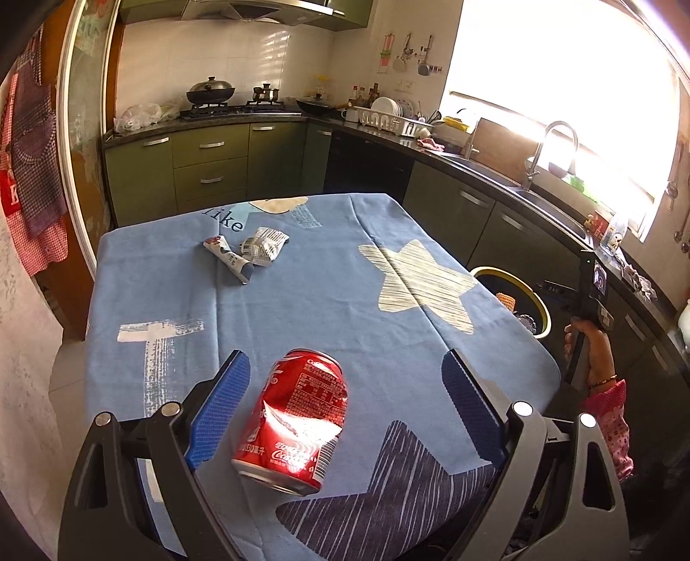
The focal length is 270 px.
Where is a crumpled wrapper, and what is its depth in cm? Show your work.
Location: (265, 243)
Edges: (250, 236), (278, 255)
Size in pixels = sqrt((278 - 250)**2 + (255 - 236)**2) = 34 px
Actual size ~ 4.9 cm
Depth = focal length * actual size / size in pixels = 270 * 4.9 / 34 = 38.9 cm
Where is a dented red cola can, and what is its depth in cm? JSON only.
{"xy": [298, 418], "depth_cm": 16.6}
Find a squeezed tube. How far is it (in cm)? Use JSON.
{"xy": [228, 258], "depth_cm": 32.3}
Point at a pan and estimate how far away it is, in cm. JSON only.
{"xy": [211, 92], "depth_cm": 109.3}
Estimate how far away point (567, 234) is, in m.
0.603
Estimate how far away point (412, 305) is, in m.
0.355
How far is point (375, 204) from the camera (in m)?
0.558
